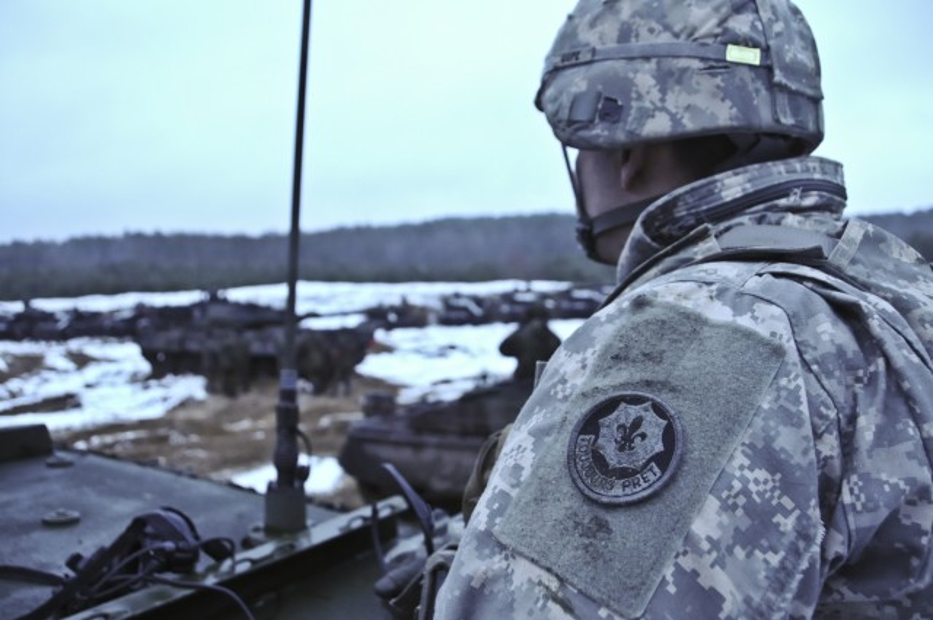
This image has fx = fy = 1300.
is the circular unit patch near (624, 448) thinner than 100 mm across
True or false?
true
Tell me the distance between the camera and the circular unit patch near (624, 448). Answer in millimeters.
834 mm
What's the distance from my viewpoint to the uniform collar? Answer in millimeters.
944 mm
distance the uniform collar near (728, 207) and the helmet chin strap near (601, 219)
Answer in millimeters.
117 mm
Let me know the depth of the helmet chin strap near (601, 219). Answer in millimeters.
1026 mm
